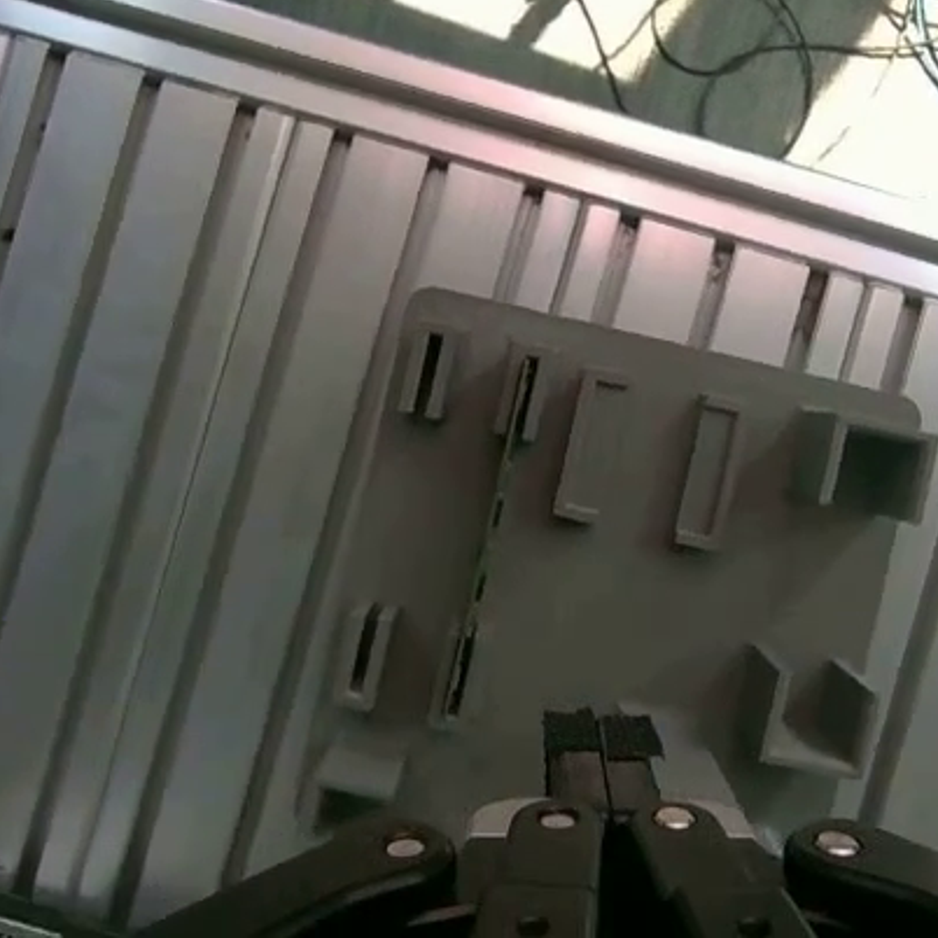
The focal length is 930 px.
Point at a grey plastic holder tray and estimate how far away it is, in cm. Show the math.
Position in the image: (610, 516)
Edges: (349, 553), (857, 666)
Size in the image = sqrt((857 - 349)**2 + (666 - 553)**2) = 520 px
Actual size ~ 20.2 cm
Distance = focal length * actual size / size in the image = 930 * 20.2 / 520 = 36.1 cm
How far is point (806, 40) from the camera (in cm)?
121.2
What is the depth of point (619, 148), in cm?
36.9
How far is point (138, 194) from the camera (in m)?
0.365
